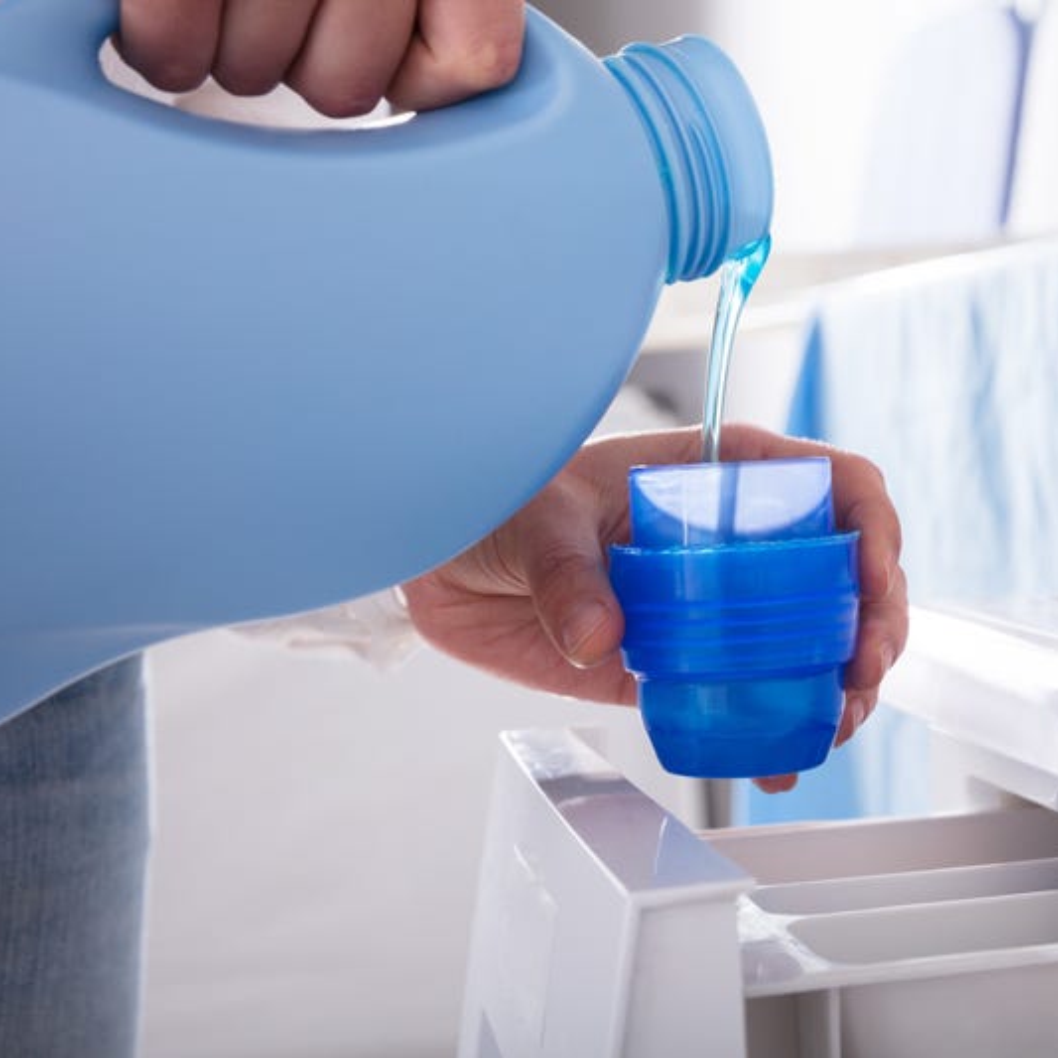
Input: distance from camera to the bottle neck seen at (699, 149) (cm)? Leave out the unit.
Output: 59.2
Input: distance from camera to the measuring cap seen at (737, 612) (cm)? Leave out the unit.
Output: 59.6
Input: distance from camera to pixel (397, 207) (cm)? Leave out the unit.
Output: 56.0
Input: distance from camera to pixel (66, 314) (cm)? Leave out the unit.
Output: 53.5
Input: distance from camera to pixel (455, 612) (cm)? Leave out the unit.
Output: 83.0
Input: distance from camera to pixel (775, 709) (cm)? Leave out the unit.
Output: 61.0
